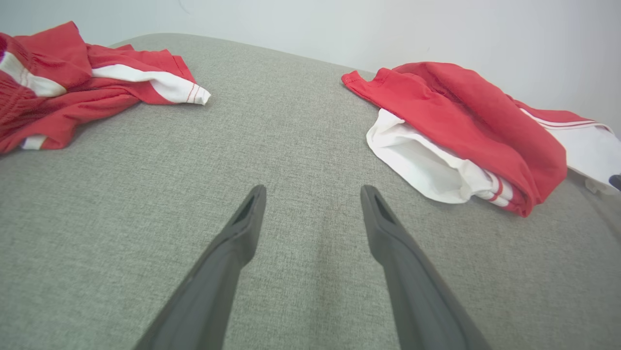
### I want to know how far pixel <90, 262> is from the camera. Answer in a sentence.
Pixel <90, 262> has a depth from the camera of 133 mm.

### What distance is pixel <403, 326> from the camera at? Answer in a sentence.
The scene depth at pixel <403, 326> is 65 mm.

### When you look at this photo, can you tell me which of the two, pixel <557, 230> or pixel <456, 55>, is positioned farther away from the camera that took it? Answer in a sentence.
Of pixel <557, 230> and pixel <456, 55>, the one farther from the camera is pixel <456, 55>.

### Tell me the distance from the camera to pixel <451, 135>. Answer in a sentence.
Along the camera's viewing axis, pixel <451, 135> is 235 mm out.

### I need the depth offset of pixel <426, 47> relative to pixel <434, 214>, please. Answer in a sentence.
From the camera, pixel <426, 47> is more distant than pixel <434, 214> by 351 mm.

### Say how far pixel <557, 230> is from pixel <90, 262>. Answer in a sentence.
The direct distance between pixel <557, 230> and pixel <90, 262> works out to 364 mm.

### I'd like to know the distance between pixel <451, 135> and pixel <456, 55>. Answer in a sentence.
Between pixel <451, 135> and pixel <456, 55>, the distance is 455 mm.

